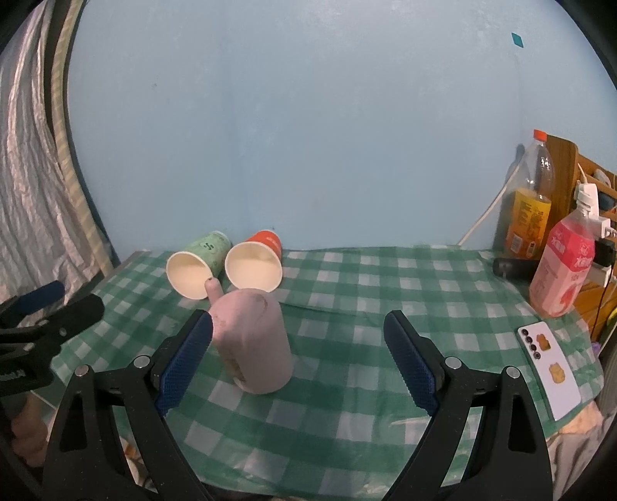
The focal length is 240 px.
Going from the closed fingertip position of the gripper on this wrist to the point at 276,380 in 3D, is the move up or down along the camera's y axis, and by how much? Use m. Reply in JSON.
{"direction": "down", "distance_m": 0.094}

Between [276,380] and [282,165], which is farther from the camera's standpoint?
[282,165]

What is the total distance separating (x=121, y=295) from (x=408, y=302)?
0.524m

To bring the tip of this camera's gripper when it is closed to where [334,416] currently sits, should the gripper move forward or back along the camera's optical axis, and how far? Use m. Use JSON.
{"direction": "forward", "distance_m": 0.059}

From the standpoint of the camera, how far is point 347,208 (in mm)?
419

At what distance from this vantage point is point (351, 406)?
0.195 metres

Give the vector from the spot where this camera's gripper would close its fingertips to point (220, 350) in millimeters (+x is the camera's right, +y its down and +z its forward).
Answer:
(-69, 49, 55)

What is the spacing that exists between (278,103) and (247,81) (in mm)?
71

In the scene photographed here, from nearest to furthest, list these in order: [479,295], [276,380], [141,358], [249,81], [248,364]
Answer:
[141,358] < [248,364] < [276,380] < [479,295] < [249,81]

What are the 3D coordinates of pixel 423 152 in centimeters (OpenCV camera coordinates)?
(21.2, -16.6, 34.1)

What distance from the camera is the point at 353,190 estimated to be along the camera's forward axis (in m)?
0.400

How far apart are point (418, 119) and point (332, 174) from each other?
18.1 cm

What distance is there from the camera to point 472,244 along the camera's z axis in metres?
0.397

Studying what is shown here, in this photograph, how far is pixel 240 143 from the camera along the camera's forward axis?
387mm

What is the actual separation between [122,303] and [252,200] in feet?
1.075

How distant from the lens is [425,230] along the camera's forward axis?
1.348ft

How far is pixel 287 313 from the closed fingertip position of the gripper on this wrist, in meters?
0.202

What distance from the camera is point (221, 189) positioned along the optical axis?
0.437 m

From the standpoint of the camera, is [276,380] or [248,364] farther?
[276,380]

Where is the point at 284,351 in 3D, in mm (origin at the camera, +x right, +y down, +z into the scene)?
(-14, 96, 212)

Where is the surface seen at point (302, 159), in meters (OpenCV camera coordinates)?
(0.006, -0.156, 0.387)

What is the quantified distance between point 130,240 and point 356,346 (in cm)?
63.3

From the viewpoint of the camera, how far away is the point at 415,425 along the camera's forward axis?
161 mm

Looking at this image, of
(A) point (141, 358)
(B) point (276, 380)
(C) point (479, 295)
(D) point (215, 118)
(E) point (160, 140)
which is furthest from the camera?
(E) point (160, 140)

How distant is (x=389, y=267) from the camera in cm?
39.2

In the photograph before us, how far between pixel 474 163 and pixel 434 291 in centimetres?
24.6
